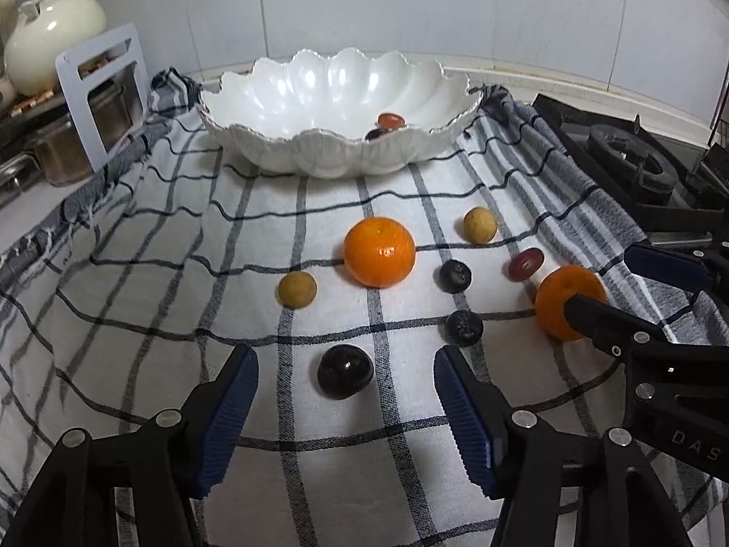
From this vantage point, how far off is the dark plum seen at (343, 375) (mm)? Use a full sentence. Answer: The estimated depth of the dark plum seen at (343, 375) from the camera is 162 millimeters.
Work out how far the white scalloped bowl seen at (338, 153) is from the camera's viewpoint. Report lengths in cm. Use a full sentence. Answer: The white scalloped bowl seen at (338, 153) appears at a camera distance of 24.6 centimeters.
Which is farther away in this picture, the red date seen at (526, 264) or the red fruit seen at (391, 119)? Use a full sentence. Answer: Given the red date seen at (526, 264) and the red fruit seen at (391, 119), the farther one from the lens is the red fruit.
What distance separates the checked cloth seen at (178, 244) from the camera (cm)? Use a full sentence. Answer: Looking through the camera, the checked cloth seen at (178, 244) is about 25.7 centimeters away.
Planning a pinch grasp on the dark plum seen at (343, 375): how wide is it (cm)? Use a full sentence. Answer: The dark plum seen at (343, 375) measures 2.9 centimeters across.
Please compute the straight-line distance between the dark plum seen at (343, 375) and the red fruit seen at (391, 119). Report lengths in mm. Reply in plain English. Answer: Straight-line distance, the dark plum seen at (343, 375) to the red fruit seen at (391, 119): 288 millimeters.
